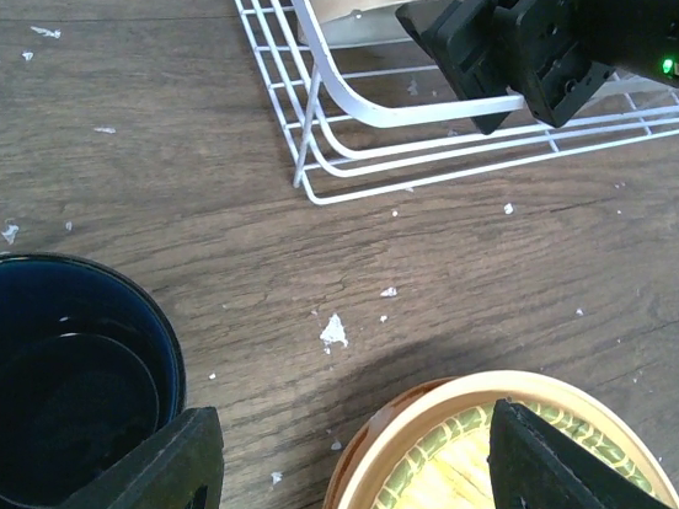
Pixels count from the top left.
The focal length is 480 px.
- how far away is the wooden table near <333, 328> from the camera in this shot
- About 10.4 in
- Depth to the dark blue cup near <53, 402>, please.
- About 8.1 in
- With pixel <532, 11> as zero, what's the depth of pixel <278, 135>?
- About 5.2 in
